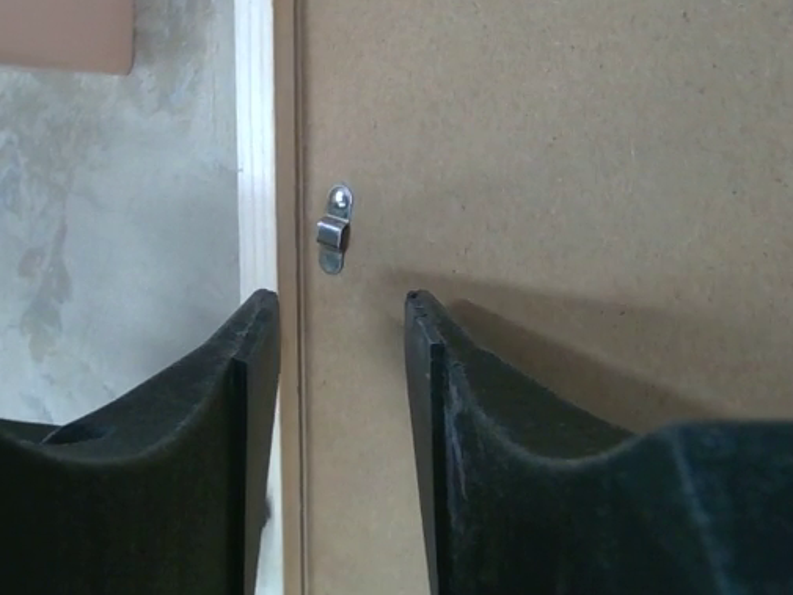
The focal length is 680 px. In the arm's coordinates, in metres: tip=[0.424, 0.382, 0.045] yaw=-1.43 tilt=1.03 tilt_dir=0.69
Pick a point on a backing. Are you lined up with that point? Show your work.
Backing: at (644, 82)
Spot straight below the gripper: (398, 293)
Gap right in the image ≈ 0.056 m
Gap up in the image ≈ 0.046 m
Image right, in the arm's axes = (cos(yaw), sin(yaw)) = (cos(-1.43), sin(-1.43)) = (0.140, -0.990)
Image up, in the arm's axes = (-sin(yaw), cos(yaw)) = (0.990, 0.140)
Move = gap right × image right + gap up × image up = 0.056 × (0.140, -0.990) + 0.046 × (0.990, 0.140) = (0.053, -0.049) m
Goal = tip + move = (0.424, 0.382) + (0.053, -0.049) = (0.477, 0.333) m
Length of the move = √(0.053² + (-0.049)²) = 0.072 m
Lined up (within 0.02 m)? 0.072 ≥ 0.02, so no
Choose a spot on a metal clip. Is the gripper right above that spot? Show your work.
Metal clip: at (335, 228)
Spot straight below the gripper: (398, 293)
Gap right in the image ≈ -0.016 m
Gap up in the image ≈ 0.015 m
Image right, in the arm's axes = (cos(yaw), sin(yaw)) = (cos(-1.43), sin(-1.43)) = (0.140, -0.990)
Image up, in the arm's axes = (-sin(yaw), cos(yaw)) = (0.990, 0.140)
Move = gap right × image right + gap up × image up = -0.016 × (0.140, -0.990) + 0.015 × (0.990, 0.140) = (0.013, 0.018) m
Goal = tip + move = (0.424, 0.382) + (0.013, 0.018) = (0.437, 0.400) m
Length of the move = √(0.013² + 0.018²) = 0.022 m
Lined up (within 0.02 m)? 0.022 ≥ 0.02, so no
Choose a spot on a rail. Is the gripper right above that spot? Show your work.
Rail: at (255, 82)
Spot straight below the gripper: (398, 293)
Gap right in the image ≈ -0.054 m
Gap up in the image ≈ 0.056 m
Image right, in the arm's axes = (cos(yaw), sin(yaw)) = (cos(-1.43), sin(-1.43)) = (0.140, -0.990)
Image up, in the arm's axes = (-sin(yaw), cos(yaw)) = (0.990, 0.140)
Move = gap right × image right + gap up × image up = -0.054 × (0.140, -0.990) + 0.056 × (0.990, 0.140) = (0.048, 0.061) m
Goal = tip + move = (0.424, 0.382) + (0.048, 0.061) = (0.472, 0.443) m
Length of the move = √(0.048² + 0.061²) = 0.078 m
Lined up (within 0.02 m)? 0.078 ≥ 0.02, so no
